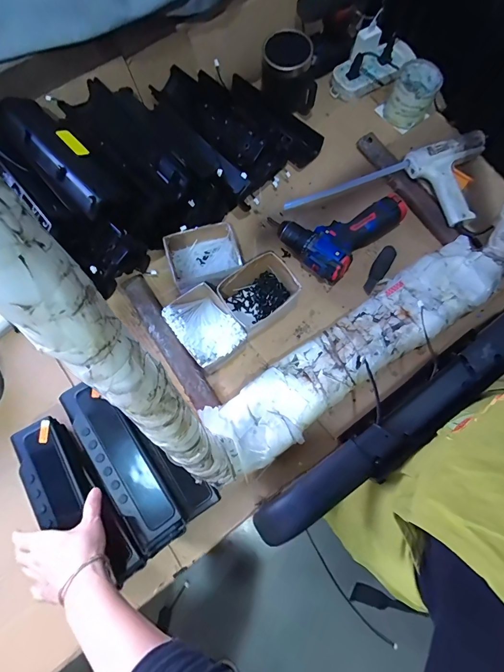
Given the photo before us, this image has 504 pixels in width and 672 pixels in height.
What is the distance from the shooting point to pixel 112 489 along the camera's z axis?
491 millimetres

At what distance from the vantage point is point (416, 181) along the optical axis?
0.68m

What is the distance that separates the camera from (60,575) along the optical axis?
395 mm

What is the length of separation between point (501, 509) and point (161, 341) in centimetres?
50.3

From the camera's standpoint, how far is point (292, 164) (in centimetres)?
71.2

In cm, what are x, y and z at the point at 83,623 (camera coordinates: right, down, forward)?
(-17.1, 29.1, 35.2)

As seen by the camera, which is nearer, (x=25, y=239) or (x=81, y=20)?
(x=25, y=239)

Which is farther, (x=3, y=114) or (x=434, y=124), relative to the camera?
(x=434, y=124)

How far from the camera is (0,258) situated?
0.16 metres

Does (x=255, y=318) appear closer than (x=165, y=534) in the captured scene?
No

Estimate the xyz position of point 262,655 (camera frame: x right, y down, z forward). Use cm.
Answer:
(3.2, 95.1, 103.3)

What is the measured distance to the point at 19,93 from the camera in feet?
1.94

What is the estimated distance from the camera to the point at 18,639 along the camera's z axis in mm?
512

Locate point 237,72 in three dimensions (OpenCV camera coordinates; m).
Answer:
(-0.031, -0.584, 0.769)

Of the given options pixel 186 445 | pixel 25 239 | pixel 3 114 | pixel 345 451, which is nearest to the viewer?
pixel 25 239

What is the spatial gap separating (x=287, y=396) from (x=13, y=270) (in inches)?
16.82

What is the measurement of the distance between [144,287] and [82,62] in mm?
396

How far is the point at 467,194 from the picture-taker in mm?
657

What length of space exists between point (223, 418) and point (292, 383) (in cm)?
12.0

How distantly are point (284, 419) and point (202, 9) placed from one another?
78.0 cm

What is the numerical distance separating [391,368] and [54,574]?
552 mm

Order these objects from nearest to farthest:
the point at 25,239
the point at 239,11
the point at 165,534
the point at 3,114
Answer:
the point at 25,239, the point at 165,534, the point at 3,114, the point at 239,11

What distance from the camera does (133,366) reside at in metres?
0.25
